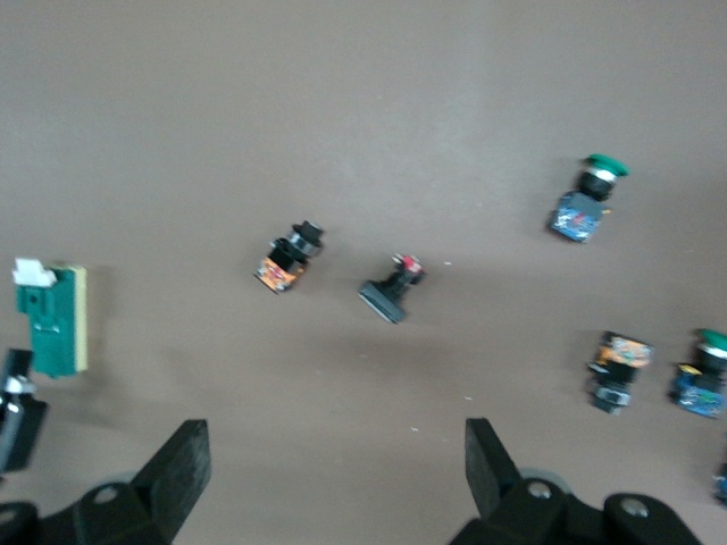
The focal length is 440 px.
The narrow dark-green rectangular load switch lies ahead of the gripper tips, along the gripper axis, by 296 mm.
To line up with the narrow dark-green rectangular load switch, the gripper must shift left.
